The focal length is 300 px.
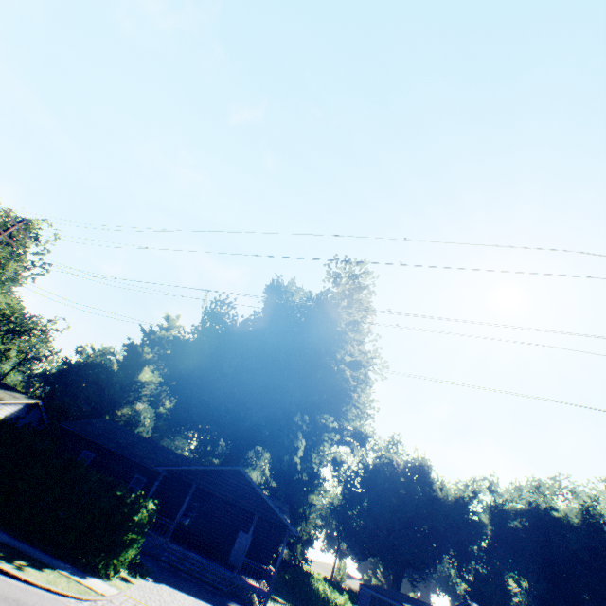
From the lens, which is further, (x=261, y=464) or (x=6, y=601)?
(x=261, y=464)

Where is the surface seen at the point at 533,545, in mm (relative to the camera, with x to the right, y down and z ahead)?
(27465, 28931, 36094)

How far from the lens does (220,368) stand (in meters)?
29.8

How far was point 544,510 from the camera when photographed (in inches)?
1427

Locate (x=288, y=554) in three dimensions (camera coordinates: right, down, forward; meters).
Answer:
(-1.46, 25.07, 30.22)

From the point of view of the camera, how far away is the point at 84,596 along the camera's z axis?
9.74m

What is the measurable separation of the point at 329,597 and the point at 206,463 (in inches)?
1805

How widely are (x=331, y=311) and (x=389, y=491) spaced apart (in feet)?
122

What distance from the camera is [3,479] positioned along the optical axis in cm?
1304

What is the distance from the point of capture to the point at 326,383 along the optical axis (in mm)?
34219

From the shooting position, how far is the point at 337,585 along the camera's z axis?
149 ft

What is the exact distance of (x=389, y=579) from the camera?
248 ft

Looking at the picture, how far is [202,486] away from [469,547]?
43344 mm

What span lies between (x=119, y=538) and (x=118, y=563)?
90 cm

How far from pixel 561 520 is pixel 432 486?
15.7 metres

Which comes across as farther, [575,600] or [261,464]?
[261,464]

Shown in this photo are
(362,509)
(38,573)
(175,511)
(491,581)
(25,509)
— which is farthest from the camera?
(491,581)

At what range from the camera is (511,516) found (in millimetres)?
36312

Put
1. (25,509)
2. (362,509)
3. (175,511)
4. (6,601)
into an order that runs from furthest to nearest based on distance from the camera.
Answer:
(362,509), (175,511), (25,509), (6,601)

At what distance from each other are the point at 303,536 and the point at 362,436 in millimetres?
15661

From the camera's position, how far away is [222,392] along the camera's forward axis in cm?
3406

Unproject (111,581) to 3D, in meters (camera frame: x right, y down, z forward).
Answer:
(-7.81, 11.35, 12.34)

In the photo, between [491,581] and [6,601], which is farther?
[491,581]
